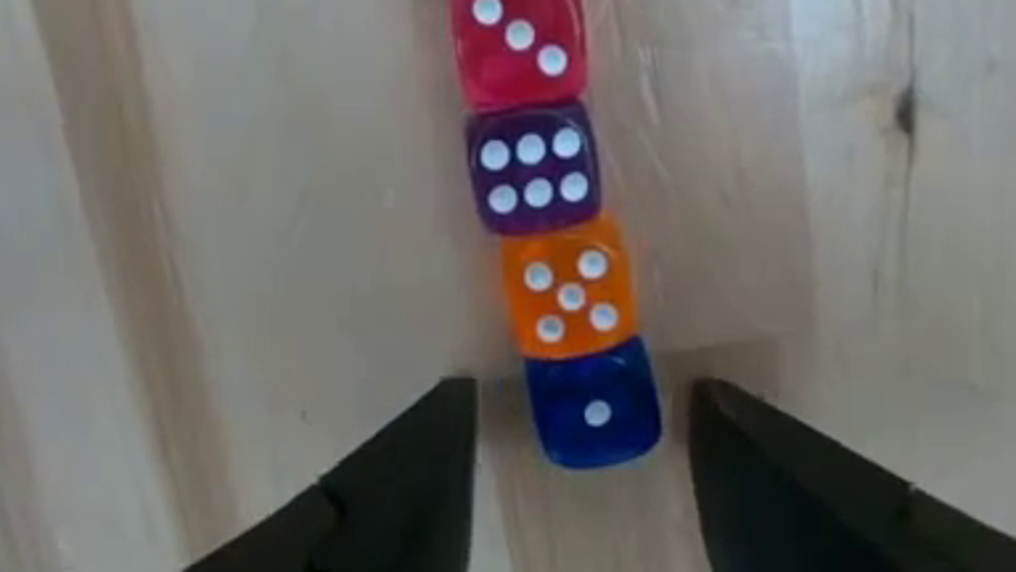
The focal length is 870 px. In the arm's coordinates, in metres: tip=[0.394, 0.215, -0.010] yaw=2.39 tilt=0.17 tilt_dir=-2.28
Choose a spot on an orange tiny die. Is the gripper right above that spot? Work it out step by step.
Orange tiny die: at (564, 266)
Spot straight below the gripper: (595, 415)
Error right in the image ≈ -0.004 m
Error up in the image ≈ 0.021 m
Image right, in the arm's axes = (cos(yaw), sin(yaw)) = (cos(2.39), sin(2.39)) = (-0.731, 0.683)
Image up, in the arm's axes = (-sin(yaw), cos(yaw)) = (-0.683, -0.731)
Move = error right × image right + error up × image up = -0.004 × (-0.731, 0.683) + 0.021 × (-0.683, -0.731) = (-0.011, -0.018) m
New position = tip + move = (0.394, 0.215) + (-0.011, -0.018) = (0.383, 0.197) m
Distance to move = √((-0.011)² + (-0.018)²) = 0.021 m
Lined up (within 0.02 m)? 0.021 ≥ 0.02, so no
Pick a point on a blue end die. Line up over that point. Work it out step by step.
Blue end die: at (593, 393)
Spot straight below the gripper: (595, 415)
Error right in the image ≈ 0.000 m
Error up in the image ≈ 0.006 m
Image right, in the arm's axes = (cos(yaw), sin(yaw)) = (cos(2.39), sin(2.39)) = (-0.731, 0.683)
Image up, in the arm's axes = (-sin(yaw), cos(yaw)) = (-0.683, -0.731)
Move = error right × image right + error up × image up = 0.000 × (-0.731, 0.683) + 0.006 × (-0.683, -0.731) = (-0.004, -0.004) m
New position = tip + move = (0.394, 0.215) + (-0.004, -0.004) = (0.390, 0.211) m
Distance to move = √((-0.004)² + (-0.004)²) = 0.006 m
Lined up before the move (within 0.02 m)? 0.006 < 0.02, so yes
